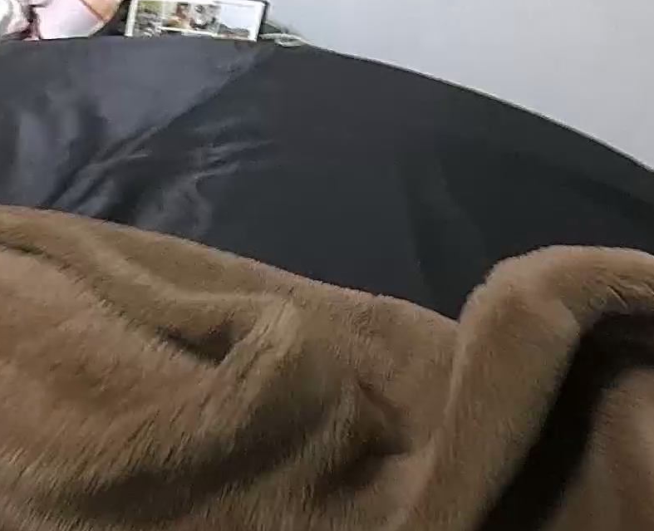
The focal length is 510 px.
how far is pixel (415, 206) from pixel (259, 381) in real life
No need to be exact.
The segment joining pixel (259, 381) and pixel (415, 206) has a length of 0.16 m.

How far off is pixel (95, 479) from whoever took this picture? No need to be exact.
Pixel (95, 479) lies at roughly 0.10 m from the camera.

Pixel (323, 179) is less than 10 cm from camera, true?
No.

